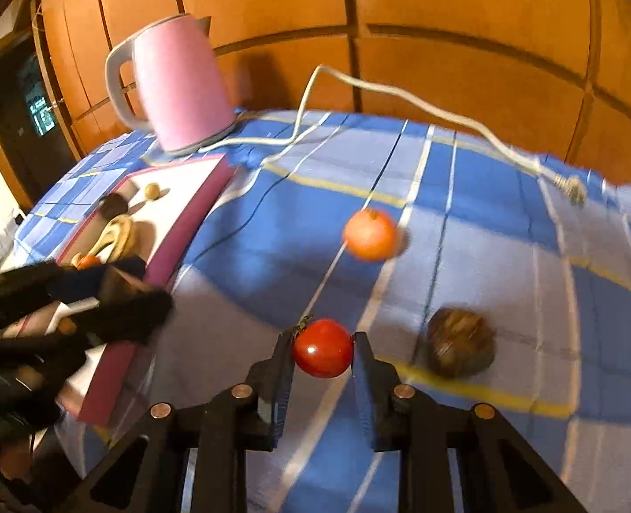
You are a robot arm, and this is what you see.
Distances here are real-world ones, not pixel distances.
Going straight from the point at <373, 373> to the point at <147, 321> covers 9.6 cm.
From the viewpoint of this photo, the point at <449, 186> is 25.9 cm away.
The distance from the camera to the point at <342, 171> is 29.3 cm.
